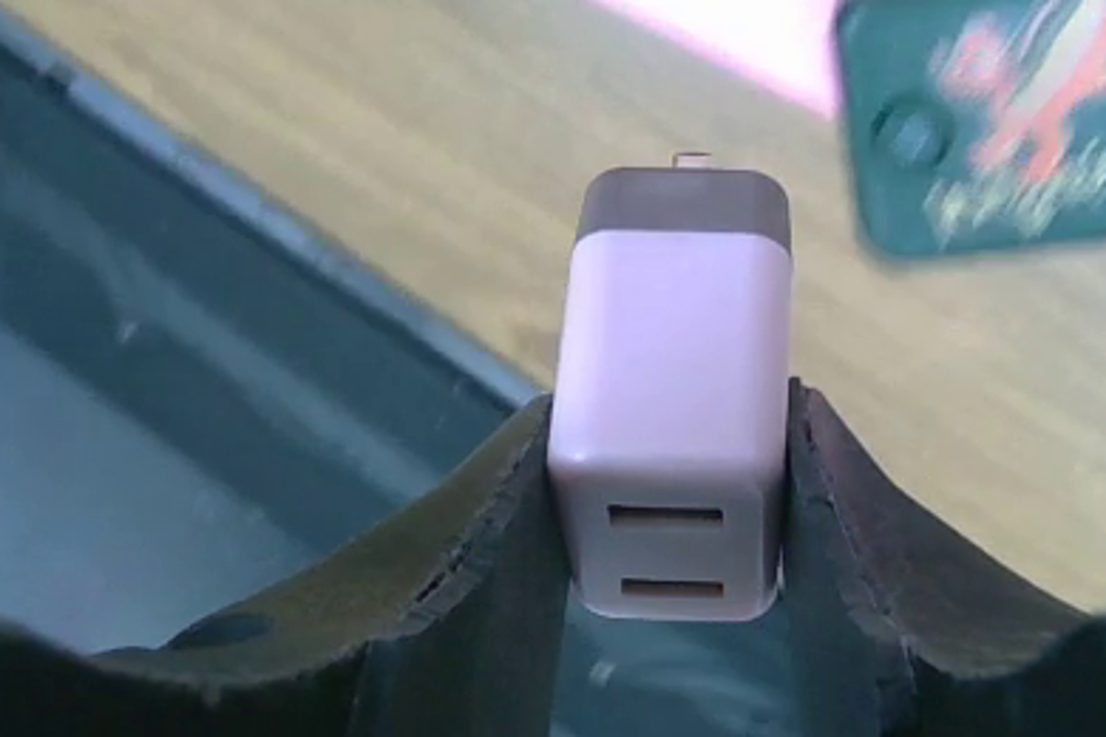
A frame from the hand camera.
How long is the pale pink charger plug at (670, 381) physically in m? ~0.056 meters
Guess how far the pale pink charger plug at (670, 381) is from the lens. Report lengths in m. ~0.121 meters
Do you know how wide the pale pink charger plug at (670, 381) is in m? ~0.025 meters
